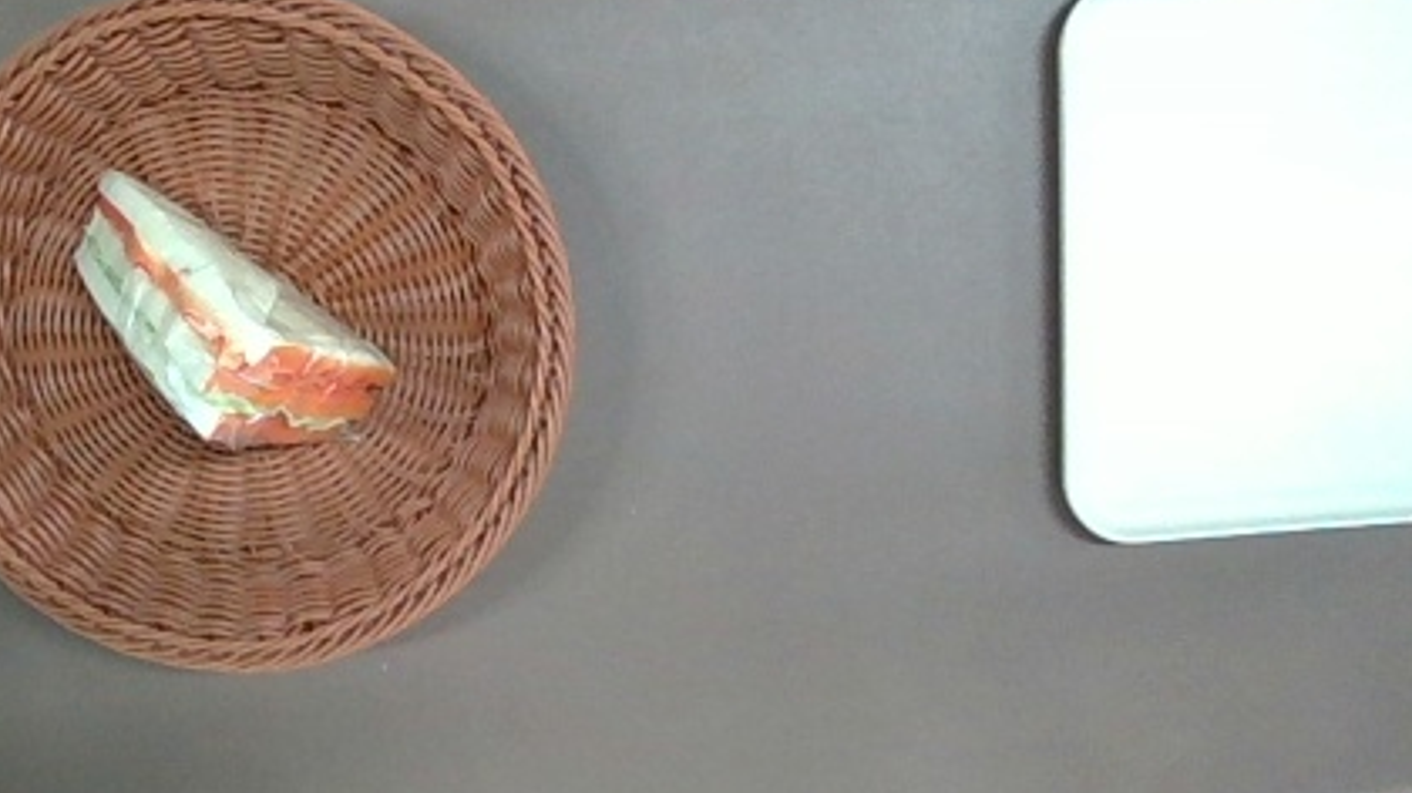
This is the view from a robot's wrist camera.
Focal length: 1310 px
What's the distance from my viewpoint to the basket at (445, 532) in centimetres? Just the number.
58
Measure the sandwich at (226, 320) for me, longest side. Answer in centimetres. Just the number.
13
